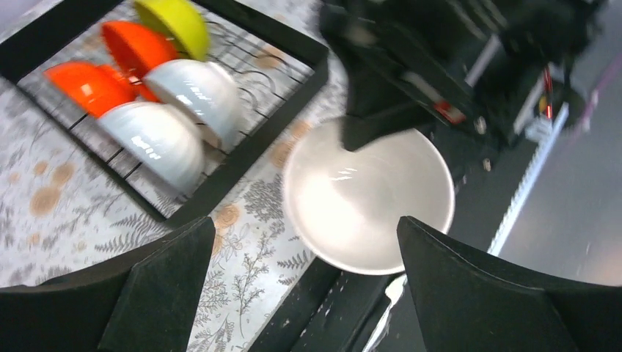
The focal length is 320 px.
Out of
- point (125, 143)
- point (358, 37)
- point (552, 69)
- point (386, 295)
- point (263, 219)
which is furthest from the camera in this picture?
point (552, 69)

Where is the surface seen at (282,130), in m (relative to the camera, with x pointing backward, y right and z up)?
(-0.399, -0.039, 0.061)

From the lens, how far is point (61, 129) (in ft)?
1.51

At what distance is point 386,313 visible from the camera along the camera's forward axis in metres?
0.33

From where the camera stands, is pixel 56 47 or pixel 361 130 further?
pixel 56 47

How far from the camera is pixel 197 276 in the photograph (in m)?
0.12

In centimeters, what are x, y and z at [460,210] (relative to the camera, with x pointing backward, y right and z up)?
(-36.2, 17.0, -3.5)

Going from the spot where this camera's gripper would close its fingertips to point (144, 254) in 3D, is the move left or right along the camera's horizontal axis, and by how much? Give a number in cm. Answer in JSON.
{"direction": "left", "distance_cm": 4.9}

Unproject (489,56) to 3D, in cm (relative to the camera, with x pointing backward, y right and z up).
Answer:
(-39.7, 22.5, 15.6)

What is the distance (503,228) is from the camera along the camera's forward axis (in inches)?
13.77

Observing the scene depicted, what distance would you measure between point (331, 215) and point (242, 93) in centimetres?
29.2

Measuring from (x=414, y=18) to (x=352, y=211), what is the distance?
0.470 ft

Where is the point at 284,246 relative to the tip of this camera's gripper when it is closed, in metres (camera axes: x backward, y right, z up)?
(-0.216, -0.031, -0.058)

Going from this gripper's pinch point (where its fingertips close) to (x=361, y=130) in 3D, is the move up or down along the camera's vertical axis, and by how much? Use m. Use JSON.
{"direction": "up", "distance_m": 0.054}

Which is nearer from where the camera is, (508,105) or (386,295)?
(386,295)

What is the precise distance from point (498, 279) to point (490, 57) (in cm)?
41.1

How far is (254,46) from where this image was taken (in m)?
0.50

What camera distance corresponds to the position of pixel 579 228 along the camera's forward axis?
0.34 metres

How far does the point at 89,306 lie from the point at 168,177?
10.67 inches

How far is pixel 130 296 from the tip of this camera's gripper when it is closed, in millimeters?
84

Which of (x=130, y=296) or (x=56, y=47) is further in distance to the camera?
(x=56, y=47)

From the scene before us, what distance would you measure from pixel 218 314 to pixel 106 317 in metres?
0.30

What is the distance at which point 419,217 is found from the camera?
22.9cm

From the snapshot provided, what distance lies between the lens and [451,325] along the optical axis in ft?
0.31

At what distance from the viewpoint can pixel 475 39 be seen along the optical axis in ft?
0.49

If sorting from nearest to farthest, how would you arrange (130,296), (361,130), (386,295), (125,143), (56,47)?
(130,296), (361,130), (125,143), (386,295), (56,47)

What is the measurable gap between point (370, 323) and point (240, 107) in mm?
274
